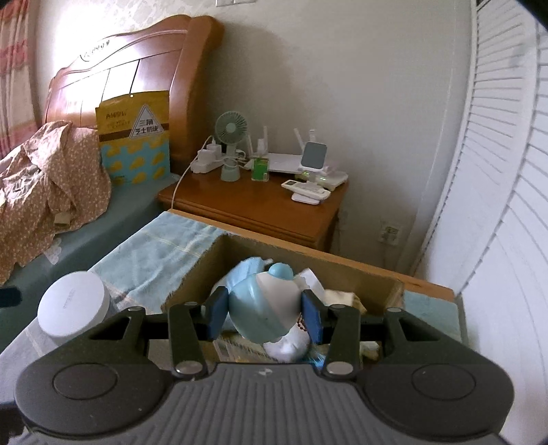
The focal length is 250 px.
- Let me know whether the surface at 361,218 is farther from the camera than 200 cm.
- No
- Which is closer: the surface at 53,224, the surface at 124,175?
- The surface at 53,224
- How far away from the viewer does the surface at 72,314 sit? A rough figure will do.
- 20 cm
- Is the surface at 200,156 at a shallower depth than the surface at 165,279?
- No
- please estimate depth for the surface at 251,63
A rough figure will do.
- 77 cm
